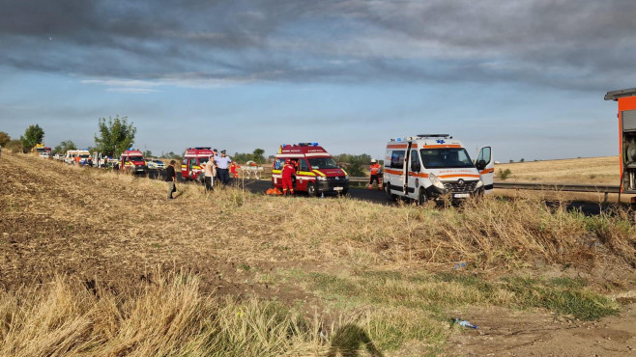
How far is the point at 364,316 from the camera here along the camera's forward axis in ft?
21.1

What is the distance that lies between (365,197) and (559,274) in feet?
50.0

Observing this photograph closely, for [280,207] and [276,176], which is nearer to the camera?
[280,207]

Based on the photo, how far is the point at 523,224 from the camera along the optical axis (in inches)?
380

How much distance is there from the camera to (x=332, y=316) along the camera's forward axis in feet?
22.0

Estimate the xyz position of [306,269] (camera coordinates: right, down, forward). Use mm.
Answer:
(-195, 1600, 9203)

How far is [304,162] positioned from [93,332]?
18.8 meters

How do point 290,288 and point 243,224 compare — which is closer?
point 290,288

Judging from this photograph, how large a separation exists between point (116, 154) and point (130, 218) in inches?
1557

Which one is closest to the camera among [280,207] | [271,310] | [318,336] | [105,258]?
[318,336]

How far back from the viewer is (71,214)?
48.8 ft

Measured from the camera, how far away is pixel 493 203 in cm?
1095

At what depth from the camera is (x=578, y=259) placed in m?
8.83

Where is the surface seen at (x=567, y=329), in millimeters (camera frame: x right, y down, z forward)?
(2876, 1741, 6047)

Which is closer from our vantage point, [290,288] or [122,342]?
[122,342]

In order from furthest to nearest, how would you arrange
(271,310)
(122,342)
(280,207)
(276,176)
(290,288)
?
(276,176) > (280,207) > (290,288) > (271,310) > (122,342)

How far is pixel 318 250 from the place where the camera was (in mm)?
10492

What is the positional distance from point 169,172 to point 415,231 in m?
13.0

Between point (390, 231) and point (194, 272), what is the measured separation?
14.0 feet

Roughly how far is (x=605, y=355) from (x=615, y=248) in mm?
4621

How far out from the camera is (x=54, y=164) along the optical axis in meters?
49.3

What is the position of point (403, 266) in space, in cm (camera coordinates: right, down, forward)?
(150, 155, 922)

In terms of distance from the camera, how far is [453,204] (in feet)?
55.8
